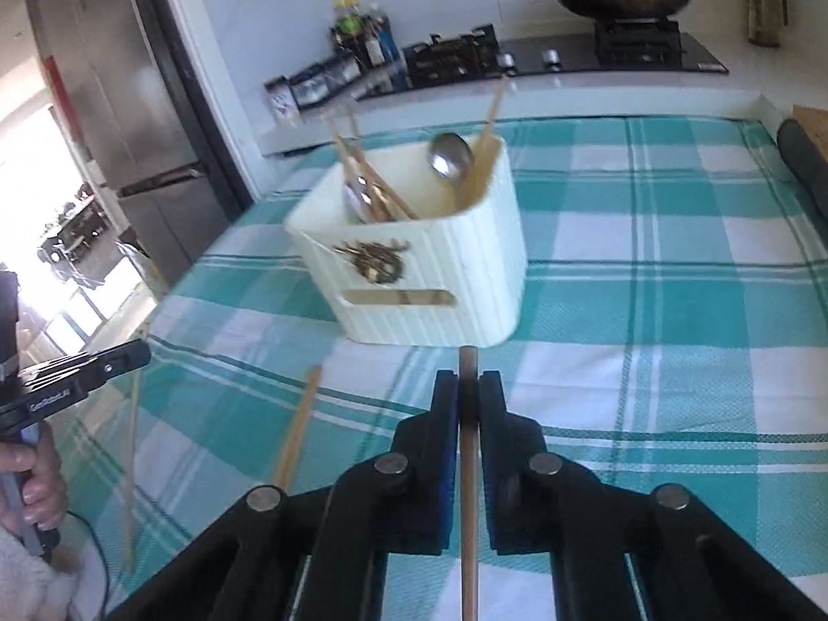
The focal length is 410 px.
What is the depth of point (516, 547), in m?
0.064
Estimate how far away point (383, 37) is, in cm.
109.1
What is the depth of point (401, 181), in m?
0.366
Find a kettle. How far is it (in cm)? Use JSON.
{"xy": [768, 9], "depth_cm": 64.0}
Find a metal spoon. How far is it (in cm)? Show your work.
Pixel: (447, 152)
Edge pixels: (436, 173), (464, 139)
Size in pixels = √((464 - 436)² + (173 - 139)²) = 44 px
Physical size ≈ 3.8 cm
Depth = focal length × physical size / size in pixels = 410 × 3.8 / 44 = 35.4 cm
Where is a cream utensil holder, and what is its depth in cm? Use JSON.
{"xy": [455, 266], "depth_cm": 26.8}
